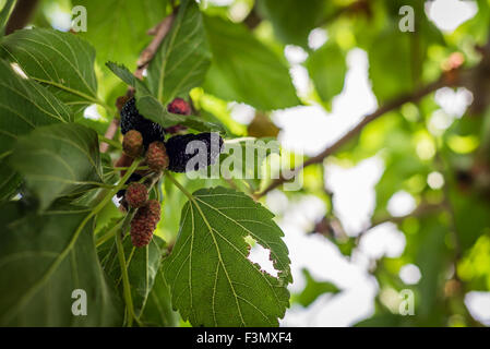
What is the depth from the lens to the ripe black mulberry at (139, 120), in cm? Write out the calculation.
Opposite edges: (125, 101), (164, 141)
True size parallel to the image plane ≈ 2.5 cm
Size in pixels = √((164 − 125)² + (141 − 101)²) = 56 px
Focal length ≈ 680 px
Distance = focal length × true size / size in pixels = 680 × 2.5 / 56 = 30.4 cm
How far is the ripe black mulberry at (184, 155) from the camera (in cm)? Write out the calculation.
Opposite edges: (166, 151), (223, 143)
True size parallel to the image plane ≈ 2.5 cm
Size in pixels = √((223 − 166)² + (151 − 143)²) = 58 px
Distance = focal length × true size / size in pixels = 680 × 2.5 / 58 = 29.3 cm
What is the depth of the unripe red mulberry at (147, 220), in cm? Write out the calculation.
Opposite edges: (154, 199), (134, 246)
True size parallel to the image plane ≈ 2.2 cm
Size in pixels = √((154 − 134)² + (246 − 199)²) = 51 px
Distance = focal length × true size / size in pixels = 680 × 2.2 / 51 = 29.3 cm
